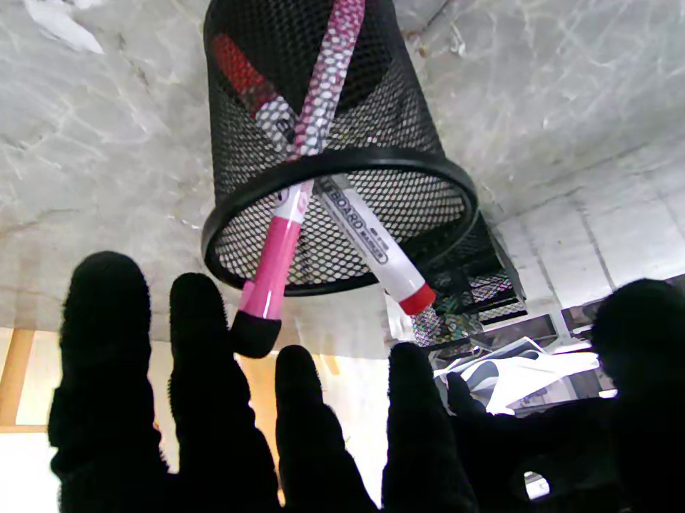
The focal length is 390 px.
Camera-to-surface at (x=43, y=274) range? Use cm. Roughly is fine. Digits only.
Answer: 31
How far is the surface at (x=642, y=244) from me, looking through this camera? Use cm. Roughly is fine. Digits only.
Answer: 50
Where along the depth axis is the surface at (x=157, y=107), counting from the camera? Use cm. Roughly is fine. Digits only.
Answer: 18
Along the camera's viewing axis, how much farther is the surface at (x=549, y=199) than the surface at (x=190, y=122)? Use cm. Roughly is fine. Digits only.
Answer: 14
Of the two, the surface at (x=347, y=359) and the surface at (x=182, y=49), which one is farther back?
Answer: surface at (x=347, y=359)
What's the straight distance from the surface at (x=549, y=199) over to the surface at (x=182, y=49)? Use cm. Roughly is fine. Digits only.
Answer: 31
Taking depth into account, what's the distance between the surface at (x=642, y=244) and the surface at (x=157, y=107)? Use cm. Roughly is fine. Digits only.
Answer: 57
